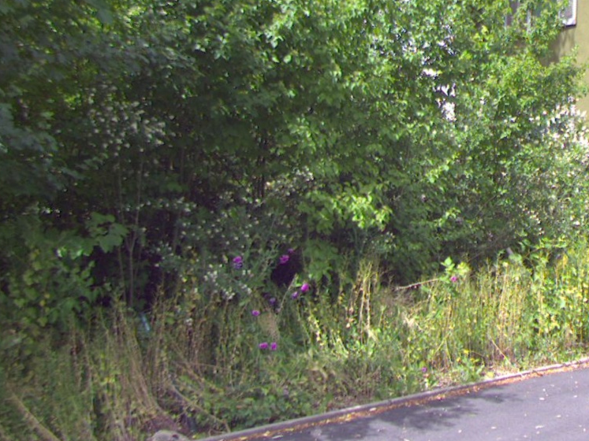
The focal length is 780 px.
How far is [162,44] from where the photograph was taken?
19.2 feet

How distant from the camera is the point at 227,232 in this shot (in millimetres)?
6165

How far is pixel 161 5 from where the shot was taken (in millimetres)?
6507

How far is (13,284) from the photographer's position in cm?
527

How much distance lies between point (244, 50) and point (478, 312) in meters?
2.91

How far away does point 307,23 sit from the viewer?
637 cm

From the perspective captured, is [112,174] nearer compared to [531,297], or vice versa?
[112,174]

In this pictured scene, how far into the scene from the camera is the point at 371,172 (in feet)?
22.8

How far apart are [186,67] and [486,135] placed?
13.6 ft

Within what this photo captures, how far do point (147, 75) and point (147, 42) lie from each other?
0.70 m

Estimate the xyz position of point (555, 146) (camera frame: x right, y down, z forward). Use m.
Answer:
(3.22, -0.88, 9.33)

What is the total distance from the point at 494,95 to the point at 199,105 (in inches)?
139

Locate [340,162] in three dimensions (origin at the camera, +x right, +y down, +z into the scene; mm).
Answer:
(413, -495, 6912)

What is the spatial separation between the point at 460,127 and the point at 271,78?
8.82 feet

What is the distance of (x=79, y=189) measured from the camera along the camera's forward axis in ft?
20.7

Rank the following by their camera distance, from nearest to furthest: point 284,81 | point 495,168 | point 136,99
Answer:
point 136,99 < point 284,81 < point 495,168

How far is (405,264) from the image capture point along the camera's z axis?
24.5 feet

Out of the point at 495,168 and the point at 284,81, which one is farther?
the point at 495,168

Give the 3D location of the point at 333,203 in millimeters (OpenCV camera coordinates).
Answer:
(309, -131, 6161)

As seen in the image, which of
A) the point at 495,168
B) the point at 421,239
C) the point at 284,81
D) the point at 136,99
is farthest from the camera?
the point at 495,168

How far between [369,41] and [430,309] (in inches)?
92.8

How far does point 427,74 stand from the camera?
717 cm
